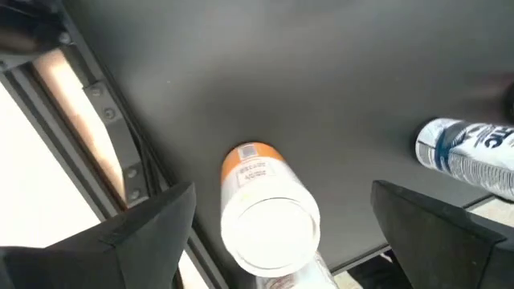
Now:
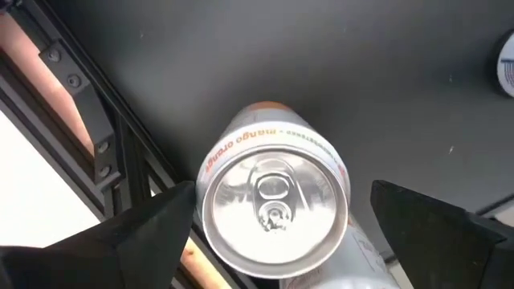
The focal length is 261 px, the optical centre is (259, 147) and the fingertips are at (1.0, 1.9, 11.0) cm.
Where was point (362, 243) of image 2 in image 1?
[319, 261]
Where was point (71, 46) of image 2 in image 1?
[110, 85]
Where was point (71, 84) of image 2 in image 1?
[107, 116]
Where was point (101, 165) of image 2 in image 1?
[131, 189]
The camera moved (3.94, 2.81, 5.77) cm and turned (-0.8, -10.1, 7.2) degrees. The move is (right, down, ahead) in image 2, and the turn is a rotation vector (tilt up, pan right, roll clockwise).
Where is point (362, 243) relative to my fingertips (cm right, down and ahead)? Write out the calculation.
In image 1: (319, 261)
Lens distortion: small
Without the rotation = (319, 261) rotated by (0.8, 10.1, -7.2) degrees = (384, 252)
Parallax in x = 384 − 362 = 22 px
Pixels from centre = 384 − 259 = 125 px
Depth = (focal length × move right − pixels from centre × move ahead) / parallax = (261 × 3.94 − 125 × 5.77) / 22 = (1028.34 − 721.25) / 22 = 307.09 / 22 = 14.0 cm
Right of the camera = (x − centre x) × depth / focal length = (362 − 259) × 14.0 / 261 = 5.5 cm
Down from the camera = (y − centre y) × depth / focal length = (243 − 147) × 14.0 / 261 = 5.1 cm
From the fingertips = (right, down, depth) − fingertips = (5.5, 5.1, 14.0) − (1.0, 1.9, 11.0) = (4.5, 3.2, 3.0) cm
Between the fingers? no
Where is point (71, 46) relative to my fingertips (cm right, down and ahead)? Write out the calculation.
In image 1: (110, 85)
Lens distortion: small
Without the rotation = (110, 85) rotated by (0.8, 10.1, -7.2) degrees = (159, 101)
Parallax in x = 159 − 71 = 88 px
Pixels from centre = 159 − 259 = -100 px
Depth = (focal length × move right − pixels from centre × move ahead) / parallax = (261 × 3.94 − (-100) × 5.77) / 88 = (1028.34 − (-577)) / 88 = 1605.34 / 88 = 18.2 cm
Right of the camera = (x − centre x) × depth / focal length = (71 − 259) × 18.2 / 261 = -13.1 cm
Down from the camera = (y − centre y) × depth / focal length = (46 − 147) × 18.2 / 261 = -7.0 cm
From the fingertips = (right, down, depth) − fingertips = (-13.1, -7.0, 18.2) − (1.0, 1.9, 11.0) = (-14.1, -8.9, 7.2) cm
Between the fingers? no
